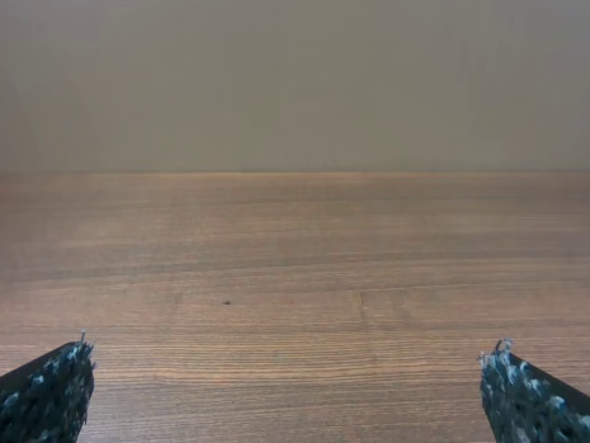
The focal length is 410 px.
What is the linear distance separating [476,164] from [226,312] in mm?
472

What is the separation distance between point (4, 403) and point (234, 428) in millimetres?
223

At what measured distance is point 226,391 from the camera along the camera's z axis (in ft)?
0.942

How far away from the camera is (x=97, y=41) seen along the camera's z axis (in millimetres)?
534

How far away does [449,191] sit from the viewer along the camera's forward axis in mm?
574

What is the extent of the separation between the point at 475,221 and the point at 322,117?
25.2 cm

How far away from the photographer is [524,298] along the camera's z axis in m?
0.377

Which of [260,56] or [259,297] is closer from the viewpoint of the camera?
[259,297]

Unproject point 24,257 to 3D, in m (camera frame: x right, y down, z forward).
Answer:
(-0.283, 0.037, 0.427)

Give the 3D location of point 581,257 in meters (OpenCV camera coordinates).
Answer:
(0.308, 0.038, 0.438)

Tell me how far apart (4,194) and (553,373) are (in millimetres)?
652

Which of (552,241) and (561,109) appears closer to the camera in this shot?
(552,241)

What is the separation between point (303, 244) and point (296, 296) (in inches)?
3.52

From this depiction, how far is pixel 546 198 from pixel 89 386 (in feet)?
1.999

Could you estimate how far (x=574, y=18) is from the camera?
0.537m

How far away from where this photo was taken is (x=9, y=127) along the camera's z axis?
0.585 metres

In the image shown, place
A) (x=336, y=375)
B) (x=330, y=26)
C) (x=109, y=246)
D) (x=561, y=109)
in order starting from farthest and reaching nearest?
(x=561, y=109) > (x=330, y=26) > (x=109, y=246) > (x=336, y=375)

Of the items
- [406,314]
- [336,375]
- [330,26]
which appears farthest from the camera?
[330,26]

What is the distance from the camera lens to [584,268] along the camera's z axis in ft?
1.377

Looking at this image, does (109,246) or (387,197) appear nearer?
(109,246)

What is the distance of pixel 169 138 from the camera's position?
60.3cm

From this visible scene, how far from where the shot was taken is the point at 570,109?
0.598 m

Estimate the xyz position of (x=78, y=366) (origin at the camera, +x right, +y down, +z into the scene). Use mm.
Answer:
(-47, 31, 88)
